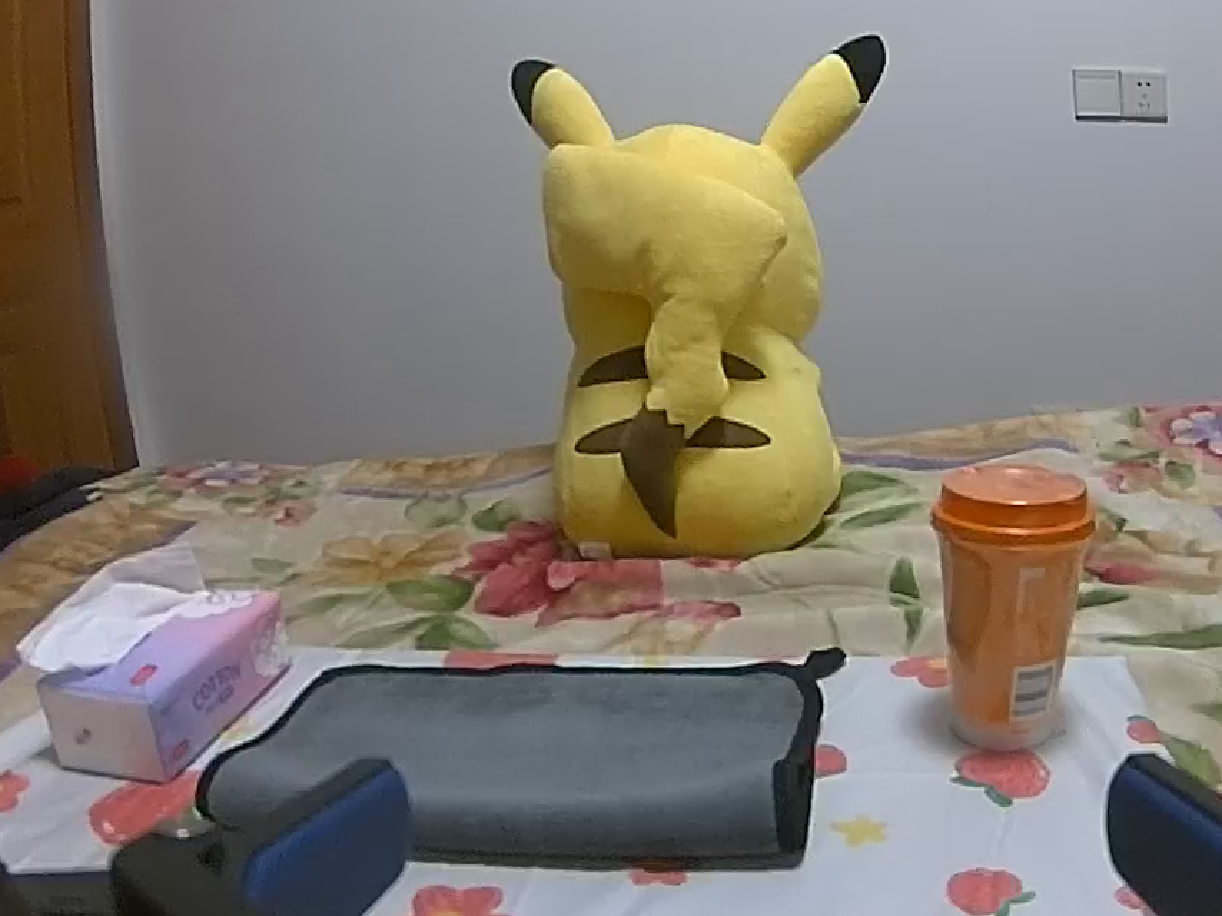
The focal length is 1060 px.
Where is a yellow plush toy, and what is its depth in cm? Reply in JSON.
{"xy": [683, 234], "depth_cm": 79.3}
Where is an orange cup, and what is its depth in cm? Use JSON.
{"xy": [1016, 524], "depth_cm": 49.8}
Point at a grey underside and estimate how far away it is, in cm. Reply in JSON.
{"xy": [515, 763], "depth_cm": 52.0}
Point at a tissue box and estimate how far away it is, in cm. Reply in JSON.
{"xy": [133, 717], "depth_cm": 50.1}
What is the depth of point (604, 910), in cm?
42.6
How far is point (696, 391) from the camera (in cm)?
81.6
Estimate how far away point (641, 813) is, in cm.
46.0
